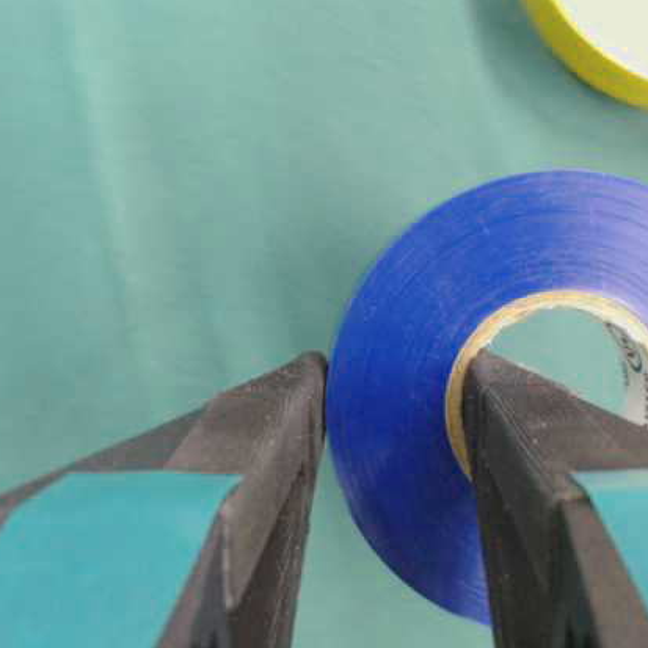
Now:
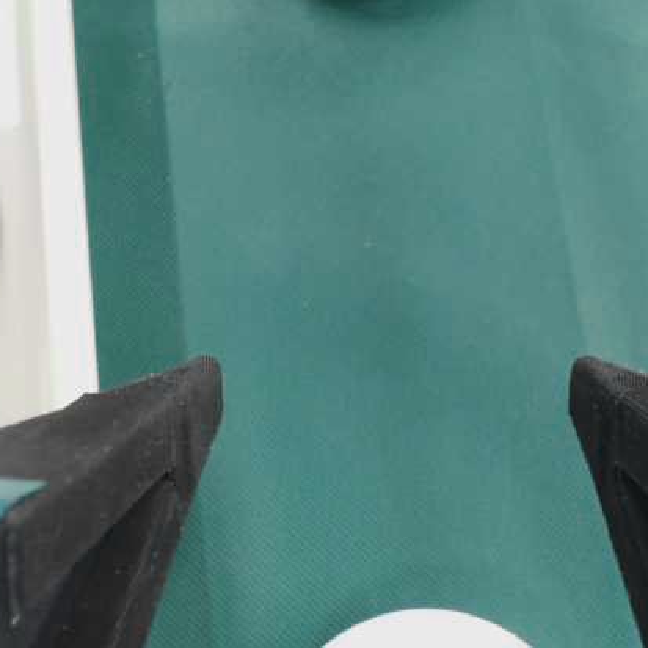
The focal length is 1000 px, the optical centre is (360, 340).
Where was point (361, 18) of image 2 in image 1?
out of view
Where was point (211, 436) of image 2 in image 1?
on the gripper
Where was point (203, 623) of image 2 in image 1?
out of view
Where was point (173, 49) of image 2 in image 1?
out of view
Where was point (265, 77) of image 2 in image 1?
out of view
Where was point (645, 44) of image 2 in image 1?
out of view
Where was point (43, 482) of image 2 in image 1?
on the gripper
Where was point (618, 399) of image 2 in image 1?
on the gripper
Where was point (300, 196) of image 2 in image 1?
out of view
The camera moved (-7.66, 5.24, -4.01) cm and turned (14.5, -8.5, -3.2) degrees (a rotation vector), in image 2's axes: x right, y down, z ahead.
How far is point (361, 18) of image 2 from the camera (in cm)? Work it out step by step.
Same point in image 1: out of view, so can't triangulate
Depth by eye ≈ 29.6 cm
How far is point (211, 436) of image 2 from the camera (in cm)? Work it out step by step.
Same point in image 1: it moves with the camera, so can't triangulate
Depth by eye ≈ 16.3 cm
